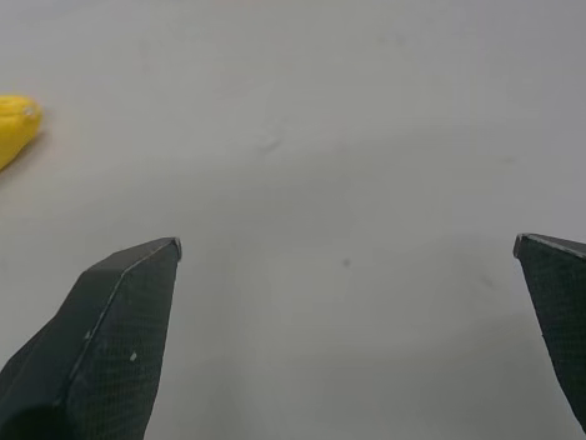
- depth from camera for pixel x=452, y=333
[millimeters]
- 106 mm
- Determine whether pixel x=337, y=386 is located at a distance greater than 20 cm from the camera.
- no
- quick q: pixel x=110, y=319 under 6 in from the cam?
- yes
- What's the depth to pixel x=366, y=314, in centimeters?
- 11.7 cm
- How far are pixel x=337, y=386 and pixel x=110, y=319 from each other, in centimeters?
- 6.0 cm
